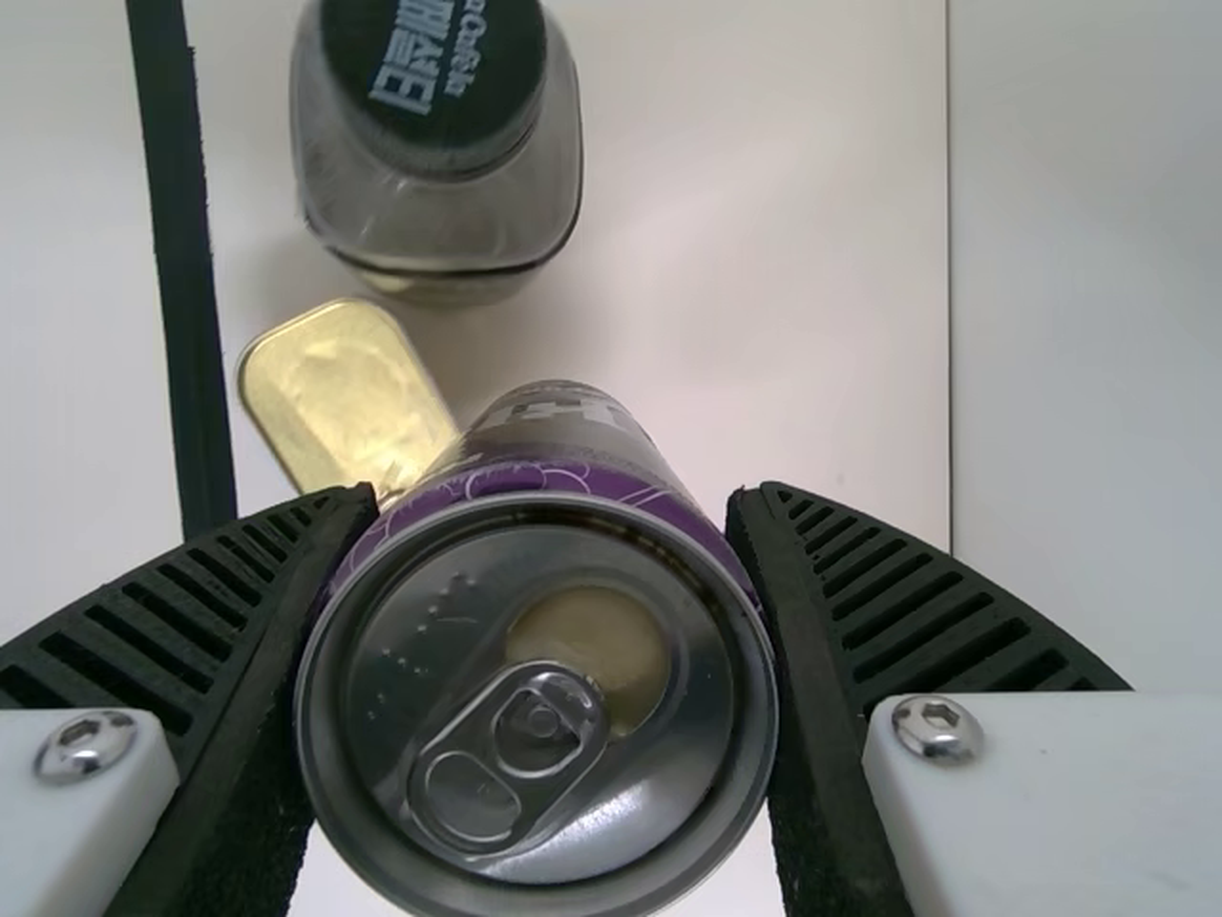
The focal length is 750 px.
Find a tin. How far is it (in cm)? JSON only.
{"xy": [340, 383], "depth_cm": 23.8}
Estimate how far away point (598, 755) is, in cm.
8.2
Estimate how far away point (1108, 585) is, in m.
0.269
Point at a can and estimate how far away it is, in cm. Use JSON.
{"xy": [461, 677], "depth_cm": 8.3}
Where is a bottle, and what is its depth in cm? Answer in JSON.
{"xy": [442, 213], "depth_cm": 15.9}
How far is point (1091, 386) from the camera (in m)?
0.269
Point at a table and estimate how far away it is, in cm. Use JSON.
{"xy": [764, 287], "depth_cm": 31.4}
